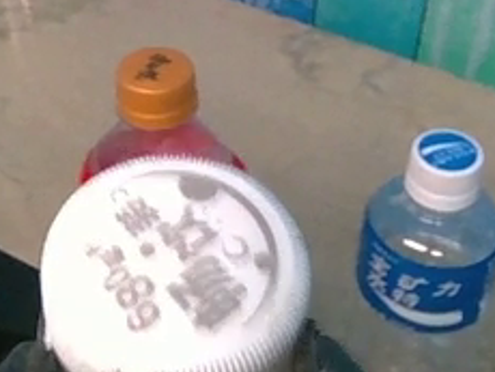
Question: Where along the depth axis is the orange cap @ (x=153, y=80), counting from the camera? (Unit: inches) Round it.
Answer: 12 in

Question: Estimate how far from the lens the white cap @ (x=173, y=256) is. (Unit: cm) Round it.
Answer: 9 cm

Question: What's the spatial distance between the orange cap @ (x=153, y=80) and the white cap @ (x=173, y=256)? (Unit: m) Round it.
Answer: 0.22 m

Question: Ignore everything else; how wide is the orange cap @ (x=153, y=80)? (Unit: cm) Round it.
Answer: 3 cm

